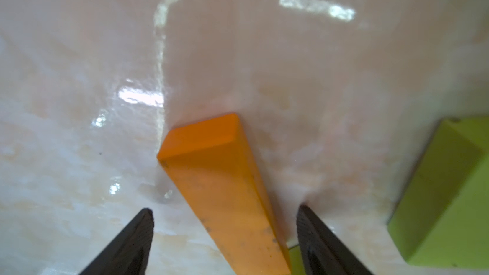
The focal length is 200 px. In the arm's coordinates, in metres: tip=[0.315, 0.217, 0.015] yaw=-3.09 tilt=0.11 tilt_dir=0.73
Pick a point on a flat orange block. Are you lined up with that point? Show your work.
Flat orange block: pixel (214, 181)
Spot straight below the gripper: (222, 222)
Error right in the picture ≈ -0.002 m
Error up in the picture ≈ 0.037 m
Picture right, in the arm's axes = (cos(yaw), sin(yaw)) = (cos(-3.09), sin(-3.09)) = (-0.999, -0.052)
Picture up, in the arm's axes = (-sin(yaw), cos(yaw)) = (0.052, -0.999)
Move = error right × picture right + error up × picture up = -0.002 × (-0.999, -0.052) + 0.037 × (0.052, -0.999) = (0.004, -0.037) m
New position = tip + move = (0.315, 0.217) + (0.004, -0.037) = (0.319, 0.180) m
Length of the move = √(0.004² + (-0.037)²) = 0.037 m
Lined up (within 0.02 m)? 0.037 ≥ 0.02, so no
